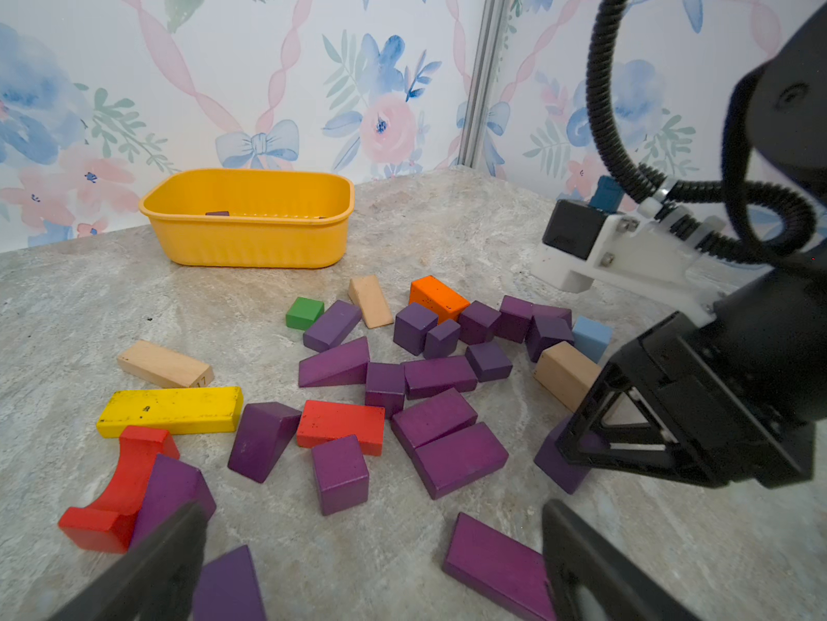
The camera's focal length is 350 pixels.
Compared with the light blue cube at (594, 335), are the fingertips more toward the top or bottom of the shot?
bottom
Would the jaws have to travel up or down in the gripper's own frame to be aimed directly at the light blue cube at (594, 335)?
down
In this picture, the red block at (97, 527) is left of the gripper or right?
left
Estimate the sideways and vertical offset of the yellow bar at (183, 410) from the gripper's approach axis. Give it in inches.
5 to the left, then 3 down
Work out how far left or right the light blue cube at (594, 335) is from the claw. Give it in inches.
8 to the right
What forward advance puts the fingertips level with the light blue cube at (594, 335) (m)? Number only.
0.21
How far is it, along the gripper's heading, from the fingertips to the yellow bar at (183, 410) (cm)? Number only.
13
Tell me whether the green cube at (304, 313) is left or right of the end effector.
left
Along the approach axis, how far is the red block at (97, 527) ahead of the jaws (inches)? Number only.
2
